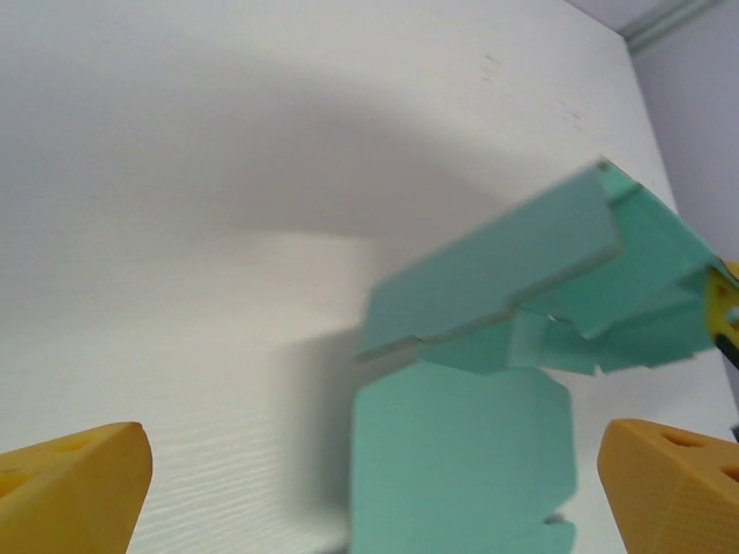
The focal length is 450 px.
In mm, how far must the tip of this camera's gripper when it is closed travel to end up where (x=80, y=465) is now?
53

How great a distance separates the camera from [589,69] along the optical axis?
22.13 inches

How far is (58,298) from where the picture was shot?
17.6 cm

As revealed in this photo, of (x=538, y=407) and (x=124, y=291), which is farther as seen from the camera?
(x=538, y=407)

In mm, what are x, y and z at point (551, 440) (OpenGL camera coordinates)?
(139, -122, -337)

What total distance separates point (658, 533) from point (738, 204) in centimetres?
72.9

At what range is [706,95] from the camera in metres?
0.644

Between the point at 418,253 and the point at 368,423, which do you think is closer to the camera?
the point at 368,423

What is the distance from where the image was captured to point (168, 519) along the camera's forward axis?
0.588ft

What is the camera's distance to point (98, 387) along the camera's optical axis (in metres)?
0.177

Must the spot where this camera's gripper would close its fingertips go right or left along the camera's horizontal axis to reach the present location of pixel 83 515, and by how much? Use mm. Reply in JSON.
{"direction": "left", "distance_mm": 48}

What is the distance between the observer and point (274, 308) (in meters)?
0.231

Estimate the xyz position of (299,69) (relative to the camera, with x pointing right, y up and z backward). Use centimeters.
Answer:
(-4.1, 12.9, -28.0)

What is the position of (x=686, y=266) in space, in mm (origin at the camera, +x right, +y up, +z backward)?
(112, 4, -156)

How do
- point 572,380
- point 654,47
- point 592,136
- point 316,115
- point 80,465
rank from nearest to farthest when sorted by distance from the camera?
point 80,465 → point 316,115 → point 572,380 → point 592,136 → point 654,47

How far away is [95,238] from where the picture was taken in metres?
0.189

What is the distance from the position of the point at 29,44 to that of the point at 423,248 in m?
0.230

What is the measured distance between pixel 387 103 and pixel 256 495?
0.260 meters

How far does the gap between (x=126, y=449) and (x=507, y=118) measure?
415 millimetres

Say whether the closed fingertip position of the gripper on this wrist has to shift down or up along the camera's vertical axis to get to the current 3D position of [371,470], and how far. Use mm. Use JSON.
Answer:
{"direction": "down", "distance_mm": 67}

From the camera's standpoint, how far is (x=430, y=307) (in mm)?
164

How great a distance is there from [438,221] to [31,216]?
0.235 metres

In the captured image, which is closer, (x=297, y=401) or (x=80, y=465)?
(x=80, y=465)

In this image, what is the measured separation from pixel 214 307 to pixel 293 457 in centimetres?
8.1

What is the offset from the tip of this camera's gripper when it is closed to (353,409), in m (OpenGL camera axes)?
(-0.008, -0.036, -0.149)

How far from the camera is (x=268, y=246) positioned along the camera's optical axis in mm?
237

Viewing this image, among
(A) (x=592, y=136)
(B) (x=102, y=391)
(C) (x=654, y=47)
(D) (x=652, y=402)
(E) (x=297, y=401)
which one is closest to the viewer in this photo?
(B) (x=102, y=391)
